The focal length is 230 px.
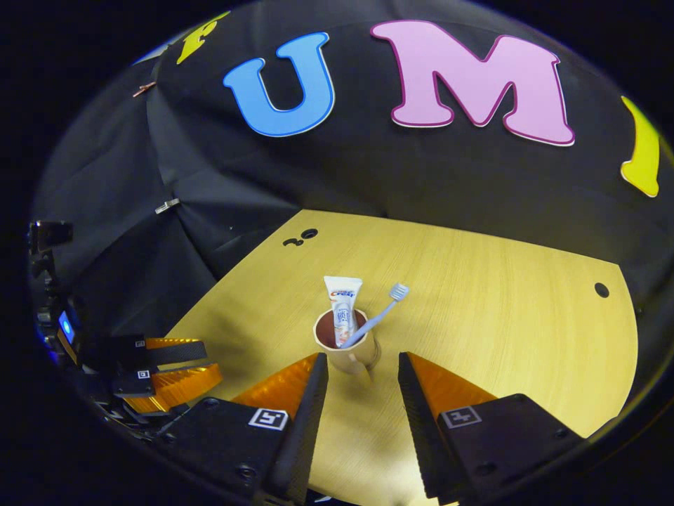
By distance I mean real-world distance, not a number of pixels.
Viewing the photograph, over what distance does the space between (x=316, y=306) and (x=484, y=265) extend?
1.244 ft

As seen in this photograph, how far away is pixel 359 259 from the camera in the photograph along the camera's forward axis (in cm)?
53.9

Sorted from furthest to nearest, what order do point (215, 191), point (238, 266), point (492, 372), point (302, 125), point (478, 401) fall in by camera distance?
point (215, 191) → point (238, 266) → point (302, 125) → point (492, 372) → point (478, 401)

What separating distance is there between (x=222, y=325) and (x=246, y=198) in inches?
20.76

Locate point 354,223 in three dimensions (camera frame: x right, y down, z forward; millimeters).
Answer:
(51, -102, 676)

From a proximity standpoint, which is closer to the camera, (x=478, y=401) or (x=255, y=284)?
(x=478, y=401)

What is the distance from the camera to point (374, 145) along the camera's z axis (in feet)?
1.44

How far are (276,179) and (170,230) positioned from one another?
1.752ft

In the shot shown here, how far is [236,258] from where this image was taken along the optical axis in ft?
3.06

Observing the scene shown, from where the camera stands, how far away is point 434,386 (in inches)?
3.45

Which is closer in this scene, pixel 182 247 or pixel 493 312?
pixel 493 312

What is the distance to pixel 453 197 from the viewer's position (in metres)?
0.46

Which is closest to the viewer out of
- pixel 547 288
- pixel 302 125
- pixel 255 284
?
pixel 547 288

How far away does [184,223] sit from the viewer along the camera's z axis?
31.61 inches

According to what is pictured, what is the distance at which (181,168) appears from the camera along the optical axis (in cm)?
65.4

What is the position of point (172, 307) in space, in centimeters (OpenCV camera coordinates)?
(-75.5, 26.7, 79.7)

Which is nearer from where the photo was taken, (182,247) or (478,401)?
(478,401)

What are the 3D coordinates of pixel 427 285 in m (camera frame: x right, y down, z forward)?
(0.182, 0.074, 0.425)

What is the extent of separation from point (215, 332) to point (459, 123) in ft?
2.35

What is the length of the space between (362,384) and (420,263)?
31.6 cm

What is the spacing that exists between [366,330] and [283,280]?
32.9 centimetres

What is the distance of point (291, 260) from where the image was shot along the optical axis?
1.979 feet

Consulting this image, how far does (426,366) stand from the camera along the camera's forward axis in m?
0.11
